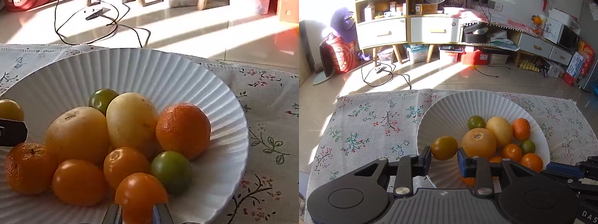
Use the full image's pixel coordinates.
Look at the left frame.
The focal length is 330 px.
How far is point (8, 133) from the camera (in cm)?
20.6
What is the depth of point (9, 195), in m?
0.217
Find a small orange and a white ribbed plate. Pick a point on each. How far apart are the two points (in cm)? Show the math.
Small orange: pixel (140, 198), depth ~ 17.9 cm
White ribbed plate: pixel (69, 74), depth ~ 30.2 cm
Gap in the image plane ~ 11.3 cm
Depth gap = 30.2 - 17.9 = 12.3 cm
Straight-line distance = sqrt(gap in the image plane**2 + depth gap**2) = sqrt(11.3**2 + 12.3**2) = 16.7 cm
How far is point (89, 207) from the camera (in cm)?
21.8
